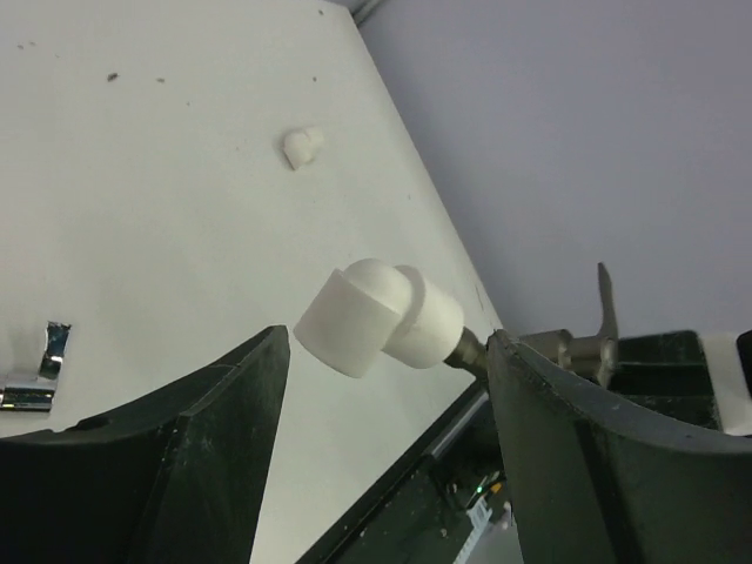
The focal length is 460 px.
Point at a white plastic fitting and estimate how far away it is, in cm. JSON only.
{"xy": [374, 306], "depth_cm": 16.3}
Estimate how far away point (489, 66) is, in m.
0.786
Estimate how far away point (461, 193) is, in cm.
87.8
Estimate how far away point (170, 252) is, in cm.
43.8
